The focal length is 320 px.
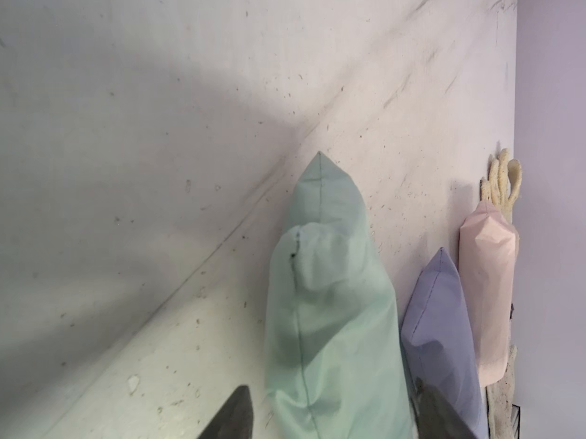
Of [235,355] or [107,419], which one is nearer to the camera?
[107,419]

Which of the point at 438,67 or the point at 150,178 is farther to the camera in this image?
the point at 438,67

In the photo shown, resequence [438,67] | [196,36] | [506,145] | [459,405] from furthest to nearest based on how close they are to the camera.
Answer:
[506,145], [438,67], [459,405], [196,36]

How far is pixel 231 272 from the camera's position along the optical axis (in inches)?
5.28

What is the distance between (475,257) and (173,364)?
26.4 cm

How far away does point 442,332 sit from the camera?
0.20 meters

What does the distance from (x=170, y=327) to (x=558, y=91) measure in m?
0.60

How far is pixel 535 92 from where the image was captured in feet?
1.50

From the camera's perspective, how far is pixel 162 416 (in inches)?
4.72

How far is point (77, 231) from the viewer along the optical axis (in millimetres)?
101

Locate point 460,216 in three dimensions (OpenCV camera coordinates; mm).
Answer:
(174, -3, 305)

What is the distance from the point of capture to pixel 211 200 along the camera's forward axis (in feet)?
0.42

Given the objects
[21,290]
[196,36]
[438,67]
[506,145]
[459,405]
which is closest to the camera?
[21,290]

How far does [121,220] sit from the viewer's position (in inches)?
4.27

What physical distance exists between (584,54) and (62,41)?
0.61 m

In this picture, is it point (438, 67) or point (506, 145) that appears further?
point (506, 145)

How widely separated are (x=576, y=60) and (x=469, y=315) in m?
0.42

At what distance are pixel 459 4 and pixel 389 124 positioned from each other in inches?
6.63

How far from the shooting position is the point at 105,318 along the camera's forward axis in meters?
0.11

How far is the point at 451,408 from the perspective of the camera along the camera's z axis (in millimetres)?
76

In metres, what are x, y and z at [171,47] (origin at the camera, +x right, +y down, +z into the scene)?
(-0.039, -0.054, 0.115)

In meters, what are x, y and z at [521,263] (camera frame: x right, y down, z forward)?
(0.414, 0.074, 0.514)

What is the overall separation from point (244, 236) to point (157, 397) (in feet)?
0.20
